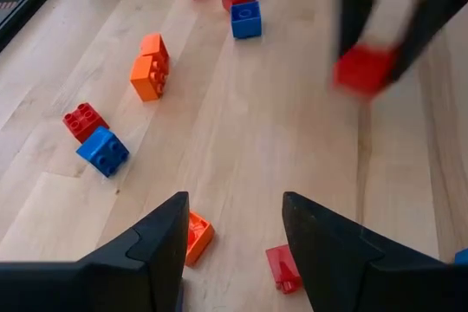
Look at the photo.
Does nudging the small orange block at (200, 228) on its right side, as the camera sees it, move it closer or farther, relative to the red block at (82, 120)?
closer

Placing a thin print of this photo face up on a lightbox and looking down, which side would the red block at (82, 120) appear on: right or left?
left

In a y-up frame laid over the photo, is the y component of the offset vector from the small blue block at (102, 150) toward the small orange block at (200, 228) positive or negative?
negative

